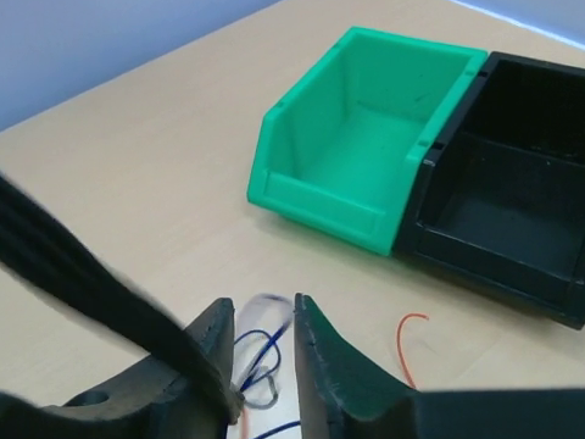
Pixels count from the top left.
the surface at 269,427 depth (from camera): 0.282 m
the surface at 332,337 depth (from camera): 0.106 m
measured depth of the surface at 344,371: 0.086 m
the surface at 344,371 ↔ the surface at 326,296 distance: 0.256 m
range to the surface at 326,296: 0.340 m
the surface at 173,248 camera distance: 0.387 m
